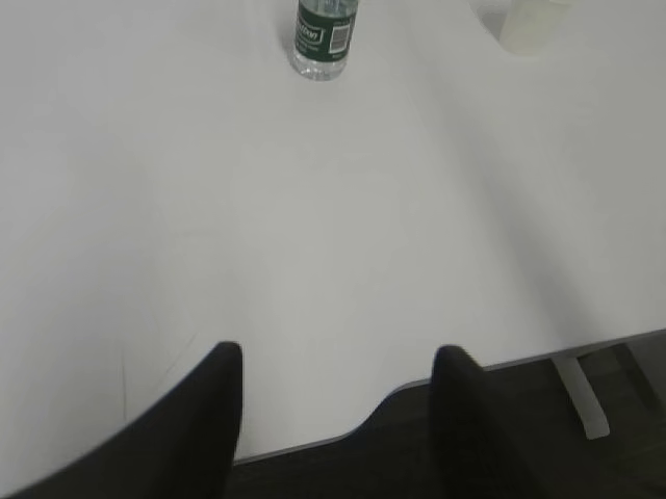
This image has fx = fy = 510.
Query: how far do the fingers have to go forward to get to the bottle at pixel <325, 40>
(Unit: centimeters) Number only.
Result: 41.1
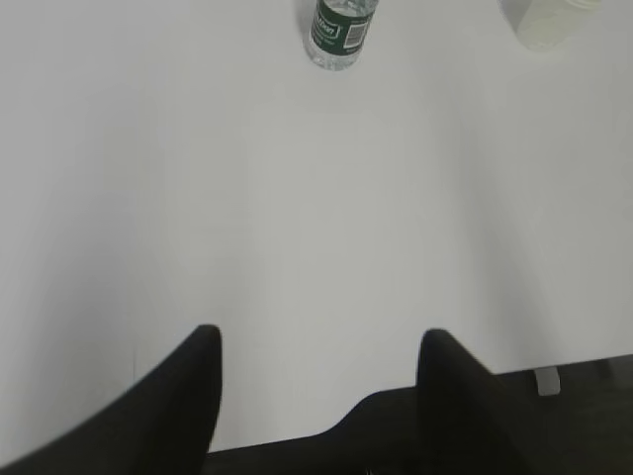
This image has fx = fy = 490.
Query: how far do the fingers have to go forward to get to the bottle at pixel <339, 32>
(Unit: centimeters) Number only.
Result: 39.8
